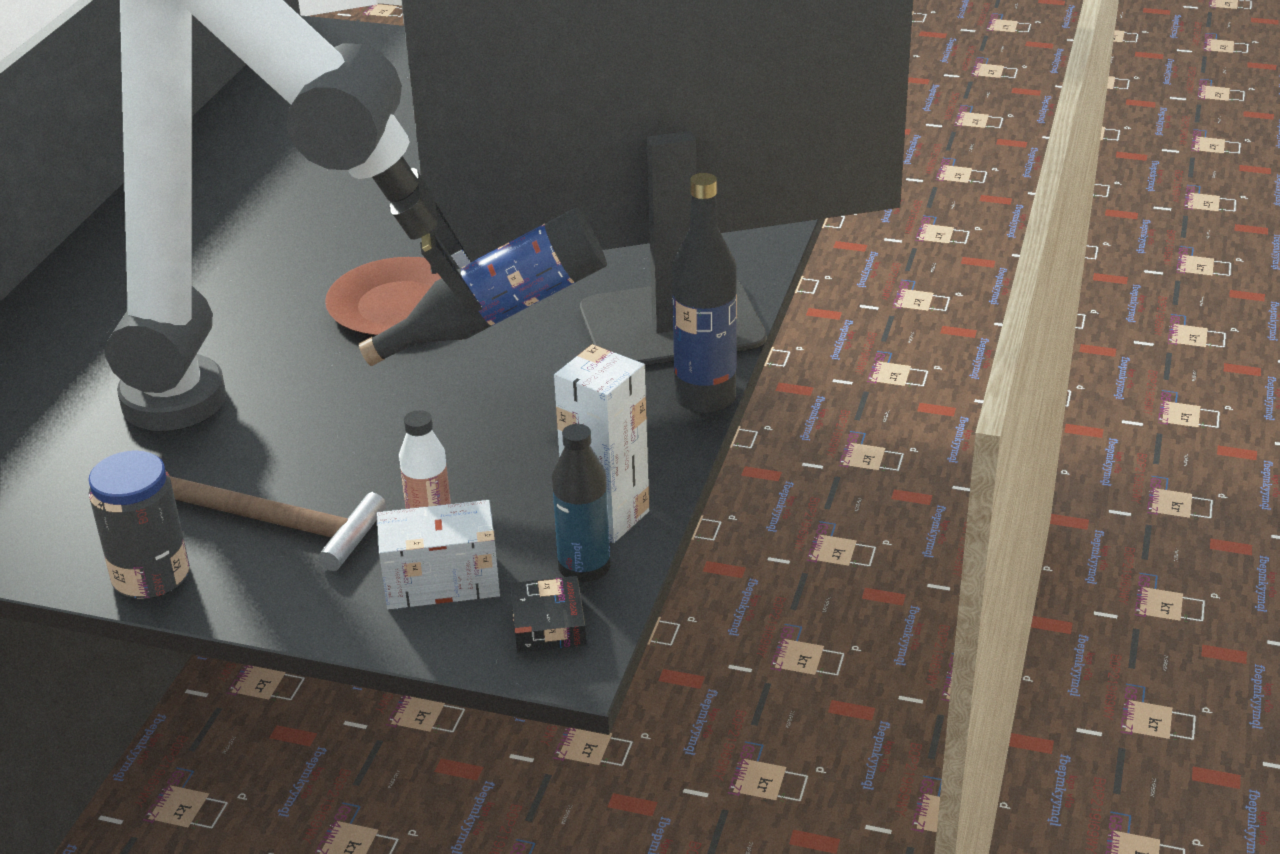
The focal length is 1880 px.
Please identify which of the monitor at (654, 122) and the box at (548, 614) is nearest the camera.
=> The box.
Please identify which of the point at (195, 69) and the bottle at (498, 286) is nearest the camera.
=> The bottle at (498, 286).
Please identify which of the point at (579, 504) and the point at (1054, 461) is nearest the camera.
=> The point at (579, 504).
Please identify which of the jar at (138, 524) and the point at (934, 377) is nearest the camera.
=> The jar at (138, 524).
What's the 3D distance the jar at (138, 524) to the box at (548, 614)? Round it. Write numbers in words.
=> Forty-four centimetres.
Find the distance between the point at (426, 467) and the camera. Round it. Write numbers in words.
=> Two hundred four centimetres.
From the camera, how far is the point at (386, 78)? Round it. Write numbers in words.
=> Two hundred one centimetres.
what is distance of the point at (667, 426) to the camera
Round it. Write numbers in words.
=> Two hundred twenty-seven centimetres.
